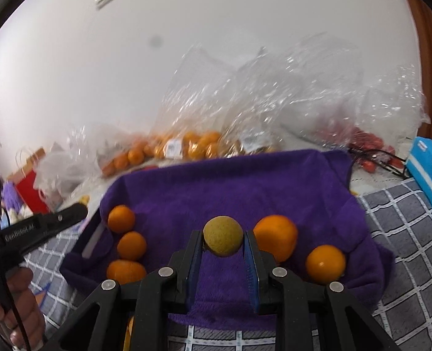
Q1. Camera distance of the round yellow-green fruit seen at 223,236? Give it in inches. Roughly is fine.
A1. 4 inches

Q2. Please report the distance between the lens and the surface at 185,267. Give it in inches. Roughly is fine.
A2. 3 inches

Q3. Tell me how far it is between the surface at 259,297 and the round yellow-green fruit seen at 223,236. Give it in inches. Roughly is fine.
A3. 2 inches

Q4. Distance of the surface at 145,260 relative to the surface at 79,143? Give it in inches. Roughly is fine.
A4. 11 inches

Q5. Checking: how far is the surface at 145,260 from my camera right now? Give it in inches. Roughly is fine.
A5. 7 inches

Q6. how far is it the surface at 211,71 to the surface at 139,198
Give it in inches. Roughly is fine.
A6. 10 inches

Q7. Could you tell me how far apart the surface at 185,267 and the surface at 219,183 really are? Give it in inches. Roughly is fine.
A7. 8 inches

Q8. From the camera, how far is the surface at 79,143? Give it in inches. Roughly is fine.
A8. 12 inches

